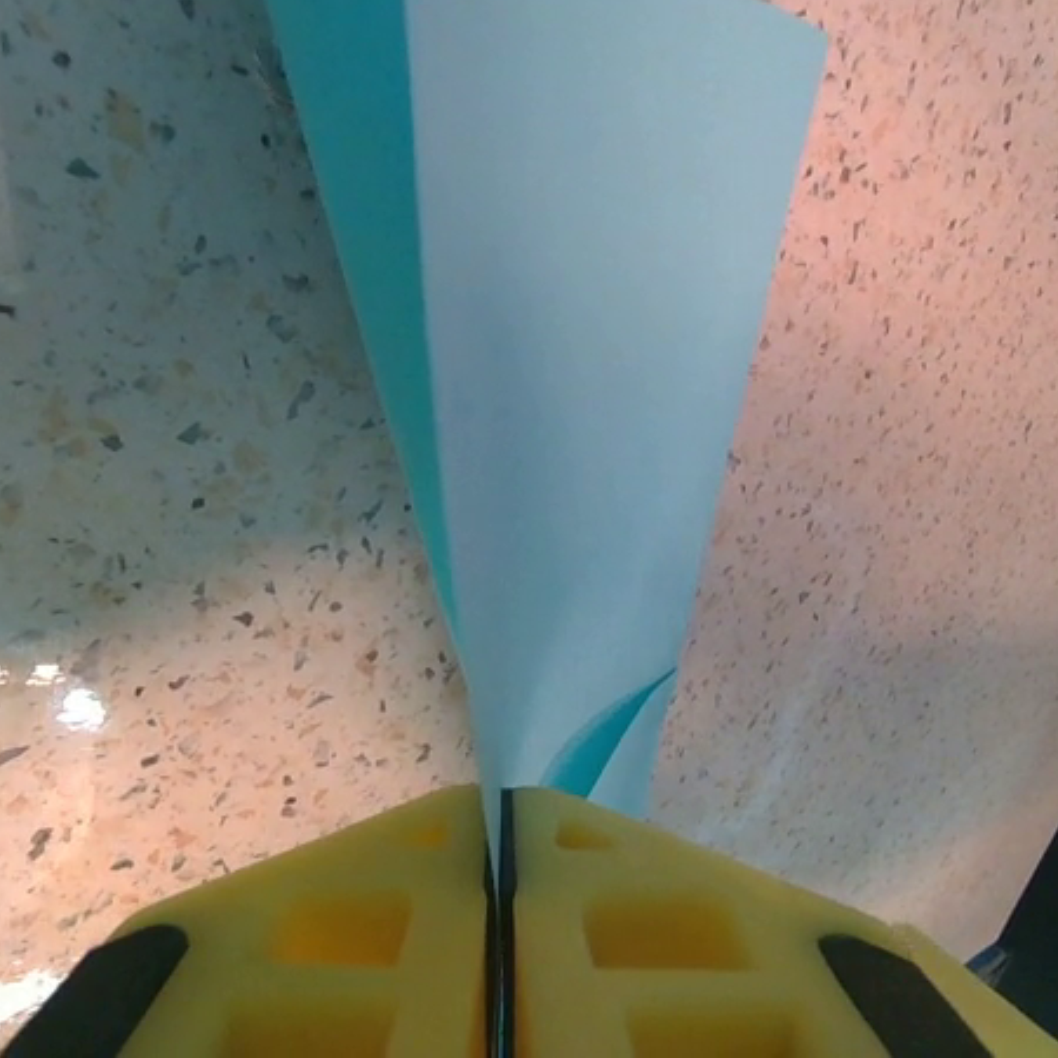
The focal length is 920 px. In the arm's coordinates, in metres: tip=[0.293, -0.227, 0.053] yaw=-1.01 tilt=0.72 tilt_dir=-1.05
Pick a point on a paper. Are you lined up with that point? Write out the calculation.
Paper: at (584, 353)
Where the gripper would land if it went straight down: (290, 633)
Offset right in the picture ≈ 0.050 m
Offset up in the picture ≈ 0.029 m
Picture right, in the arm's axes = (cos(yaw), sin(yaw)) = (cos(-1.01), sin(-1.01)) = (0.532, -0.847)
Picture up, in the arm's axes = (-sin(yaw), cos(yaw)) = (0.847, 0.532)
Move = offset right × picture right + offset up × picture up = 0.050 × (0.532, -0.847) + 0.029 × (0.847, 0.532) = (0.051, -0.027) m
Target = tip + move = (0.293, -0.227) + (0.051, -0.027) = (0.344, -0.254) m
Length of the move = √(0.051² + (-0.027)²) = 0.058 m
Lined up (within 0.02 m)? 0.058 ≥ 0.02, so no
